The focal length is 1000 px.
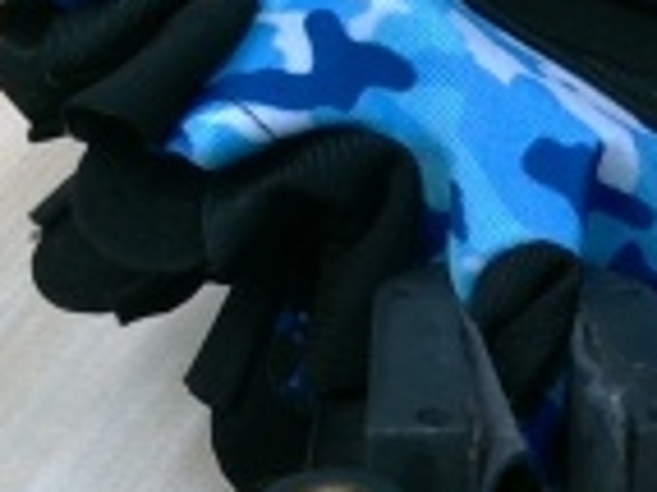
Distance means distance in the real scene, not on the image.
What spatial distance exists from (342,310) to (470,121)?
0.021 m

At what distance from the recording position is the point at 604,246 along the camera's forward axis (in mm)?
108

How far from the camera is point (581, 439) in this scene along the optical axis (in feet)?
0.266

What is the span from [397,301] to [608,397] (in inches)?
0.82

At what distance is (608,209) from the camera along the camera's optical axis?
111 mm

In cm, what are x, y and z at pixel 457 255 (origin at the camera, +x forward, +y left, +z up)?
(8.9, -1.2, -0.1)

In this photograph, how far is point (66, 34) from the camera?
0.299 ft

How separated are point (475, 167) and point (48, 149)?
0.115m

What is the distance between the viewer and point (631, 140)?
11.0 cm

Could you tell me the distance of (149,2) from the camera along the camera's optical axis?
9.1cm

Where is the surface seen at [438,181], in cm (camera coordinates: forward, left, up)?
(9.0, -1.0, 0.6)

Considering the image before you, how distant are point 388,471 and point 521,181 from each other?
32mm

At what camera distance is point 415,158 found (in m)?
0.090

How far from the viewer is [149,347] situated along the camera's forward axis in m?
0.162

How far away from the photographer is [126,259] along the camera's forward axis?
94mm

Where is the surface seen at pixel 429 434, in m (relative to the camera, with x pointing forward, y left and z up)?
(0.069, -0.007, -0.013)
